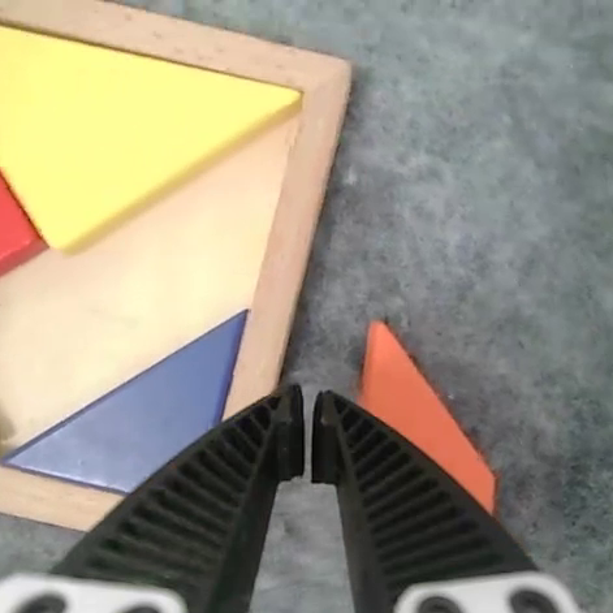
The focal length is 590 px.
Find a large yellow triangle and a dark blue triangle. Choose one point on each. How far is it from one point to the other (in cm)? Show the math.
Large yellow triangle: at (91, 129), depth ≈ 14.1 cm
Dark blue triangle: at (108, 448), depth ≈ 14.0 cm
Offset in the image plane ≈ 7.6 cm
Depth offset = 14.1 - 14.0 = 0.1 cm
Straight-line distance = √(offset in the image plane² + depth offset²) = √(7.6² + 0.1²) = 7.6 cm
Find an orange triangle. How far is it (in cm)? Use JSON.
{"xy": [398, 396], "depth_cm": 14.0}
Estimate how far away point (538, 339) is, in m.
0.152
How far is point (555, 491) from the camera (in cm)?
15.0
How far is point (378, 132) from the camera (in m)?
0.152
